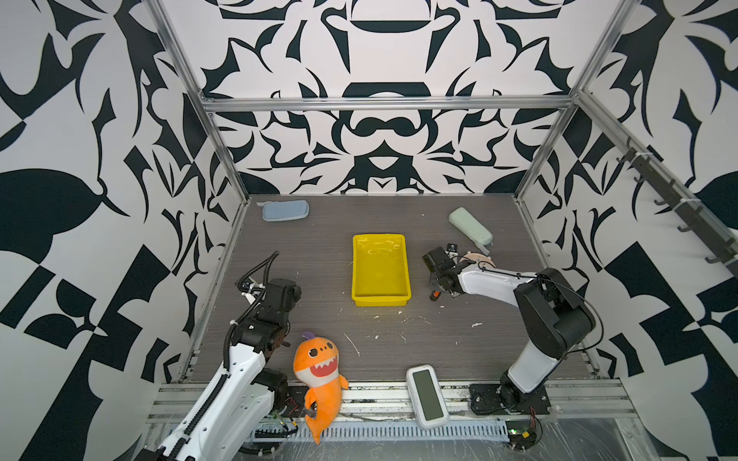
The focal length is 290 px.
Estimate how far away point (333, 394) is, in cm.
72.4
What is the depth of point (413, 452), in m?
0.688
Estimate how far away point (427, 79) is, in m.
0.912
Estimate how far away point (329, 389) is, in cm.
72.6
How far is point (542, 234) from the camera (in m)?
1.137
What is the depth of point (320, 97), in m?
0.957
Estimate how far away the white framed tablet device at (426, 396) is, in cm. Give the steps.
Real size ≈ 8.3 cm
Edges: (410, 400), (442, 391)
Apparent size = √((442 − 410)² + (400 − 391)²) = 33 px
Depth = focal length × real size ÷ apparent size = 290 × 8.3 ÷ 33 = 72.9 cm
